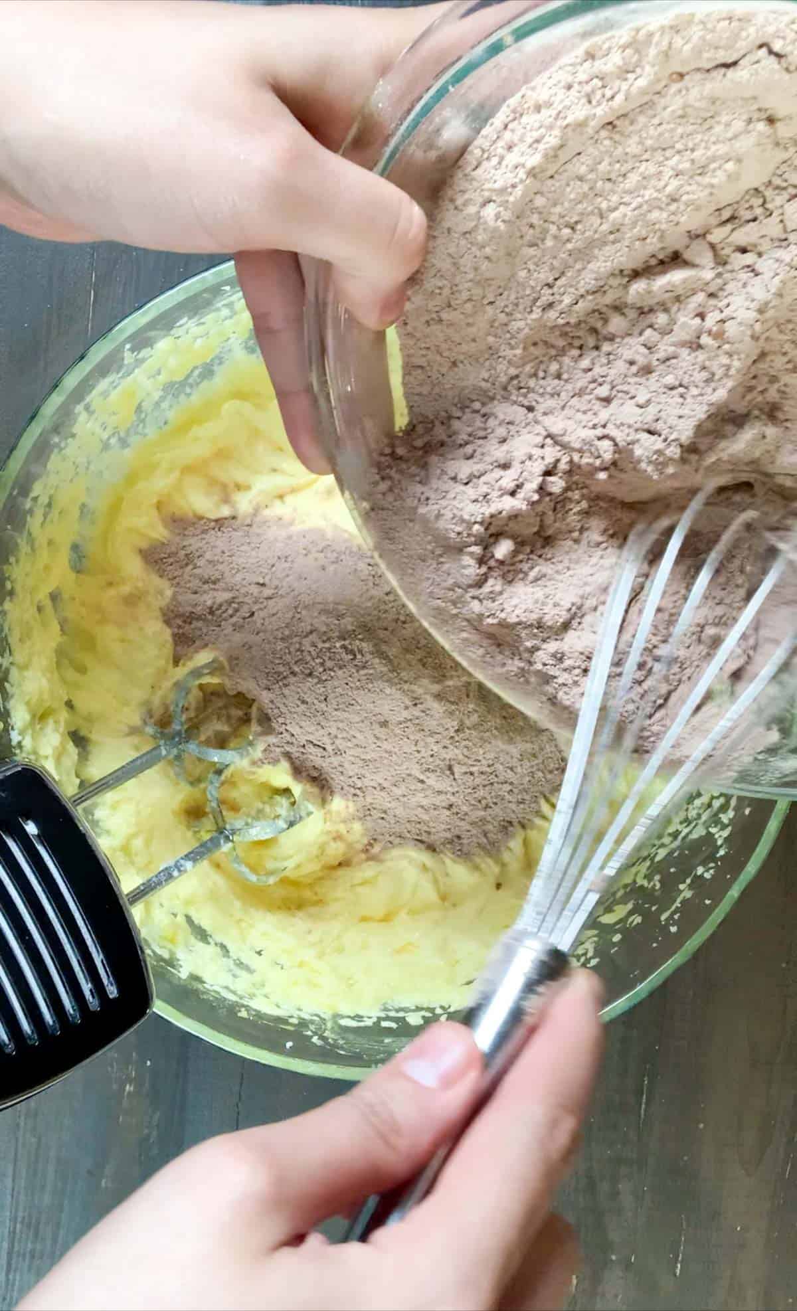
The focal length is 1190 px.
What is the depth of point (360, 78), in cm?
36.8
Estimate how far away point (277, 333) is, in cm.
42.7
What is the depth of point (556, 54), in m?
0.307
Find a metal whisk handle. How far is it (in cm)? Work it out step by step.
Pixel: (498, 1048)
Endpoints: (362, 1242), (546, 940)
Size in pixels = sqrt((546 - 362)**2 + (1242 - 940)**2) = 354 px
True size ~ 9.0 cm
Distance = focal length * true size / size in pixels = 1190 * 9.0 / 354 = 30.3 cm
